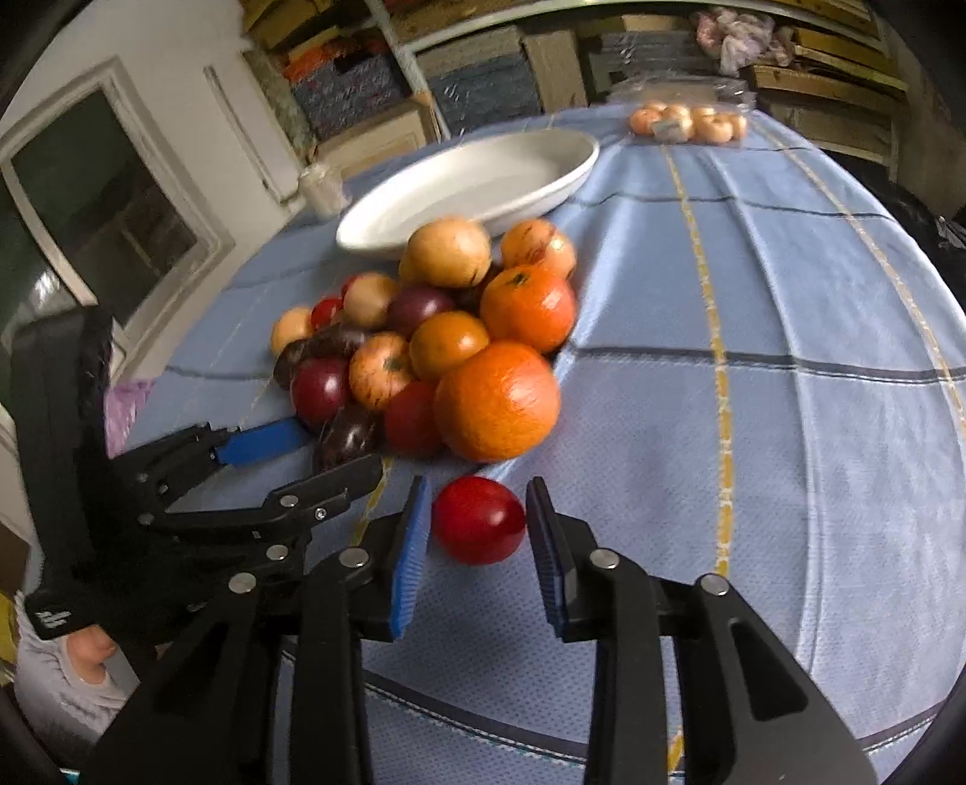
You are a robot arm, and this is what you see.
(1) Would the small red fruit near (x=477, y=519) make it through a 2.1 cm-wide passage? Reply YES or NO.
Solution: NO
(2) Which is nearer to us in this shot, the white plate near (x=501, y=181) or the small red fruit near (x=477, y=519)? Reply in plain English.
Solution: Comparing the white plate near (x=501, y=181) and the small red fruit near (x=477, y=519), the smaller distance from the camera belongs to the small red fruit.
